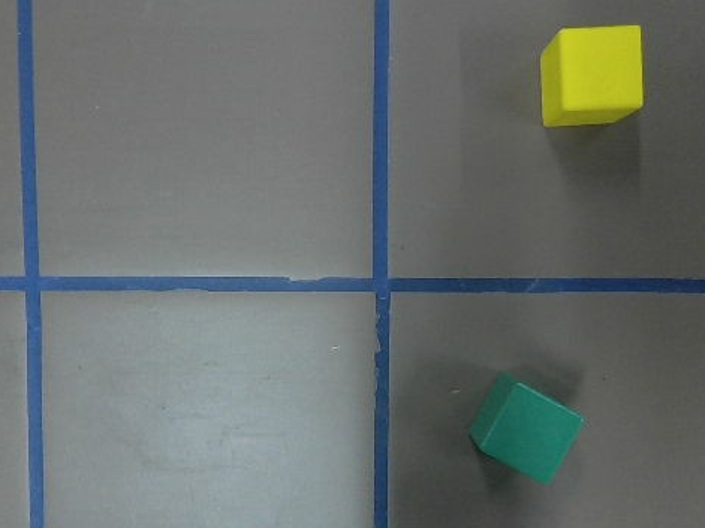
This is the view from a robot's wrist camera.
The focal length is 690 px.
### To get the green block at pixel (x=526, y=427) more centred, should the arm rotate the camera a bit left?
no

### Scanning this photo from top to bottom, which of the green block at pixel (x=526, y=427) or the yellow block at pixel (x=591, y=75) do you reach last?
the green block

